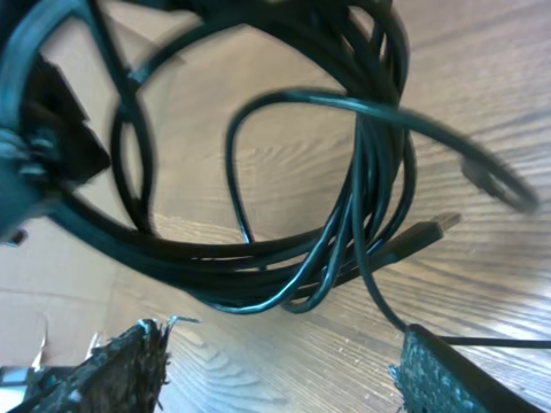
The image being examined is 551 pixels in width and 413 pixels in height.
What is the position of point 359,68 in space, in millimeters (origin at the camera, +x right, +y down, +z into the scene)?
(25, -41, 110)

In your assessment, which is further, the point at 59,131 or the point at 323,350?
the point at 323,350

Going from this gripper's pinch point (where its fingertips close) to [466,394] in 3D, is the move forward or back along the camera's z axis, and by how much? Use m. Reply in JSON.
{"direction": "back", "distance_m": 0.033}

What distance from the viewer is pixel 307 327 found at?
0.38 meters

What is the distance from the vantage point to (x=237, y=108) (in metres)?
0.63

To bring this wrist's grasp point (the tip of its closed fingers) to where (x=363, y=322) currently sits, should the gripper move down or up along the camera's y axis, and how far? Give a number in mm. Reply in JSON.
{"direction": "down", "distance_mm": 69}

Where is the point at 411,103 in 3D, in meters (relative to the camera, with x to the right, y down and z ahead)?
(0.129, -0.098, 0.348)

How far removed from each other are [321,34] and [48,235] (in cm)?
86.1

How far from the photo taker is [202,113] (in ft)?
2.44

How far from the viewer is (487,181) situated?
275 millimetres

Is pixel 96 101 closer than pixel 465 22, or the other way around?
pixel 465 22

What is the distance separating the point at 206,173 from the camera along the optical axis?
65.8cm

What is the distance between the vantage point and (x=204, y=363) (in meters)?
0.51

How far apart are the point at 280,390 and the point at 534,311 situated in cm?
25.4

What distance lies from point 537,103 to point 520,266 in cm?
11.9

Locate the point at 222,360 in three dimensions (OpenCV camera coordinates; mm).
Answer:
(-68, 197, 478)

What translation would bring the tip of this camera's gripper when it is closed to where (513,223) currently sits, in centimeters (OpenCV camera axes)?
(16.3, -2.3, 15.8)

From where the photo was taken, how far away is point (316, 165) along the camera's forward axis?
433 millimetres

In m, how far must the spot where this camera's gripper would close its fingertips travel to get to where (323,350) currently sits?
0.28

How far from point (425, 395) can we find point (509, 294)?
0.680 ft

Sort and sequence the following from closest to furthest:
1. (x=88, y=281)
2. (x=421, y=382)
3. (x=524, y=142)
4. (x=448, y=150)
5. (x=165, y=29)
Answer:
(x=421, y=382) → (x=524, y=142) → (x=448, y=150) → (x=165, y=29) → (x=88, y=281)

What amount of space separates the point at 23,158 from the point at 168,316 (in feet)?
1.96

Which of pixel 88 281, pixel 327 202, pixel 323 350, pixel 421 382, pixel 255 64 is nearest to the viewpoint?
pixel 421 382

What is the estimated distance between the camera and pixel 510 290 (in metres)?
0.24

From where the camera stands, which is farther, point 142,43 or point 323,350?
point 142,43

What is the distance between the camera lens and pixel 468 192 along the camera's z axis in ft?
0.93

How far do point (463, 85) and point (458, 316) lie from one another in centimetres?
19.1
